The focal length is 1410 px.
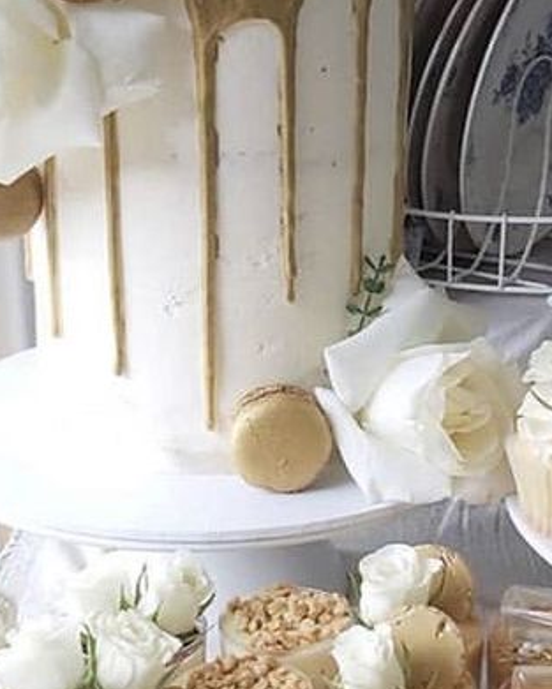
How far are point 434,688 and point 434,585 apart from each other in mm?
74

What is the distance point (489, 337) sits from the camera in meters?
1.08

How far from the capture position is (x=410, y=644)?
762mm

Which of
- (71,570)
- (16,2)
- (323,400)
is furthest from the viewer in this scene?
(71,570)

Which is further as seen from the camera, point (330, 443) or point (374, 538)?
point (374, 538)

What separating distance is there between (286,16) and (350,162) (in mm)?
102

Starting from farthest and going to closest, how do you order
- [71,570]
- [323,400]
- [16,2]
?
[71,570] → [323,400] → [16,2]

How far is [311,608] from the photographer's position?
33.1 inches

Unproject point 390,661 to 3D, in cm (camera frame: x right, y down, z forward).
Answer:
(6, 17, 73)

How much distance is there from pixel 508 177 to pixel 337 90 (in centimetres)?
38

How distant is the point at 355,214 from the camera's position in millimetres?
869

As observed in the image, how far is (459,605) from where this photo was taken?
844 mm

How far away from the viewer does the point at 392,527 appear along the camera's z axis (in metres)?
1.19

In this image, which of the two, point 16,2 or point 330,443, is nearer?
point 16,2

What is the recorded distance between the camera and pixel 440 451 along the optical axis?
2.67ft

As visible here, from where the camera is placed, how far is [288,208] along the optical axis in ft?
2.74

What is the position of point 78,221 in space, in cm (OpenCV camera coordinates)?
(-12, -7, 86)

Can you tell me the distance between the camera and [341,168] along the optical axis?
853 mm

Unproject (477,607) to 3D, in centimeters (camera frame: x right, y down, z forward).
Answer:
(13, 18, 93)

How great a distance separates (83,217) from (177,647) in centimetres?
26

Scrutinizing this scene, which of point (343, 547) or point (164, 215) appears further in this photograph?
point (343, 547)

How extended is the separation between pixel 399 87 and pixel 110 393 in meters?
0.27

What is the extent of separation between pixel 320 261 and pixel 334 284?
2 centimetres
